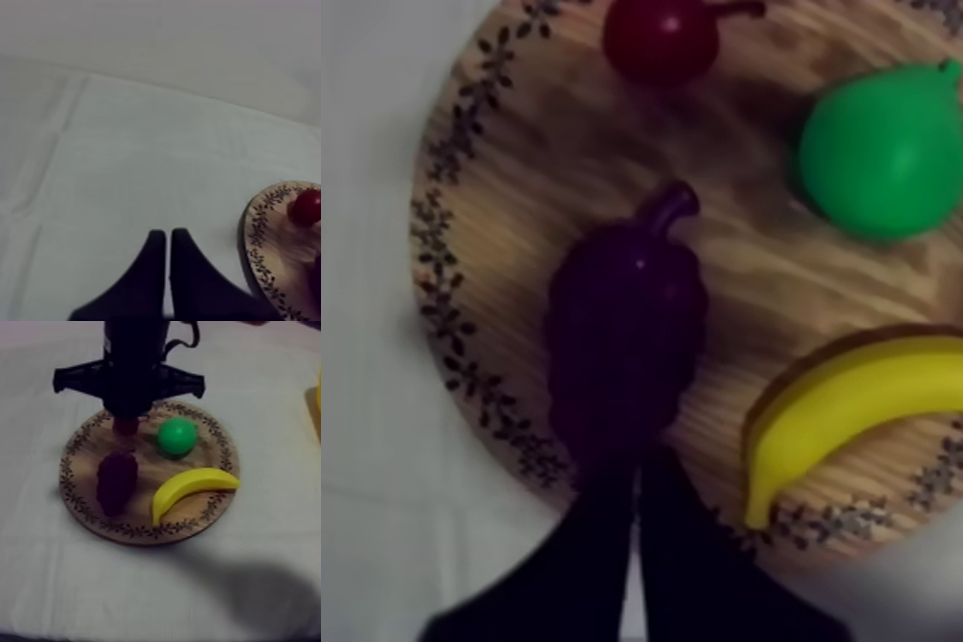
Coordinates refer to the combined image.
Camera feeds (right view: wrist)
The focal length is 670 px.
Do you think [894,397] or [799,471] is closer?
[894,397]

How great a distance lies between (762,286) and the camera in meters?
0.280

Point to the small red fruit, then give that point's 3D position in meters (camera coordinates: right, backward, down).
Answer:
(660, 38), at (0.006, -0.236, -0.107)

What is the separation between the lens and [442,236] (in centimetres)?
29.2

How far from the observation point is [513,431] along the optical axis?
0.975ft

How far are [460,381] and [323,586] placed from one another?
17.7 cm

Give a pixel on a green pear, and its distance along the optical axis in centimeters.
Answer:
(884, 150), 21.3 centimeters

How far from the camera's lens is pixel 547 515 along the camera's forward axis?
0.312 metres

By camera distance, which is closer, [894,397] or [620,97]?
[894,397]

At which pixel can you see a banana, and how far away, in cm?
(905, 402), 24.1 cm

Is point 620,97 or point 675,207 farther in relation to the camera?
point 620,97

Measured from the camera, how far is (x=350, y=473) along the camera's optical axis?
32.8cm

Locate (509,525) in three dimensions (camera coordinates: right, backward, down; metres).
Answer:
(-0.066, -0.316, 0.101)

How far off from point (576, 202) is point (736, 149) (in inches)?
2.88

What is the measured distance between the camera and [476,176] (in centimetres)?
28.8

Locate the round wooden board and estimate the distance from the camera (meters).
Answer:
(478, 121), 0.284 meters

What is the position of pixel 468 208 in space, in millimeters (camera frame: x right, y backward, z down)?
(-78, -290, -50)

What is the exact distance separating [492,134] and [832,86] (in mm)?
150

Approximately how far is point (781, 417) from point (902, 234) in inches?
3.44

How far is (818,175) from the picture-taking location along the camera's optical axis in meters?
0.232

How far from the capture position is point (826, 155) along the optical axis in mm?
226
